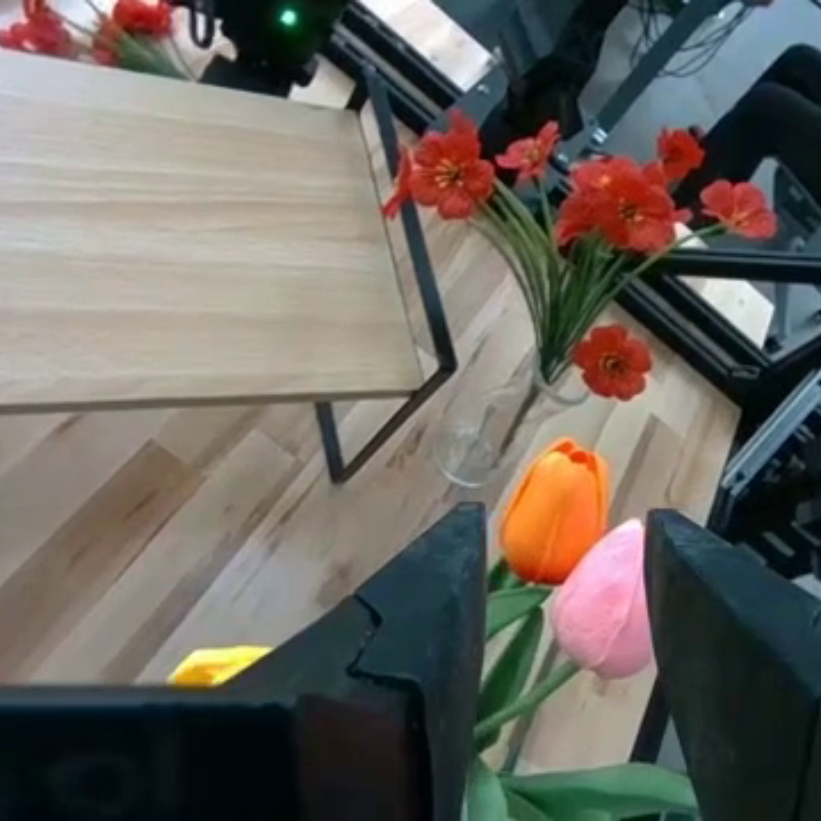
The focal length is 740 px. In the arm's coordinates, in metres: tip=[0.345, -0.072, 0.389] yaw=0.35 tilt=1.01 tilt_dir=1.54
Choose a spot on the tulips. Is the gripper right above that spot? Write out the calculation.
Tulips: at (578, 548)
Going straight down, the gripper lands at: (159, 782)
Offset right in the picture ~ 0.065 m
Offset up in the picture ~ 0.044 m
Picture right, in the arm's axes = (cos(yaw), sin(yaw)) = (cos(0.35), sin(0.35)) = (0.939, 0.343)
Picture up, in the arm's axes = (-sin(yaw), cos(yaw)) = (-0.343, 0.939)
Move = offset right * picture right + offset up * picture up = 0.065 * (0.939, 0.343) + 0.044 * (-0.343, 0.939) = (0.046, 0.064) m
Target = tip + move = (0.345, -0.072) + (0.046, 0.064) = (0.391, -0.008) m
Length of the move = sqrt(0.046**2 + 0.064**2) = 0.079 m
Lined up (within 0.02 m)? 0.079 >= 0.02, so no
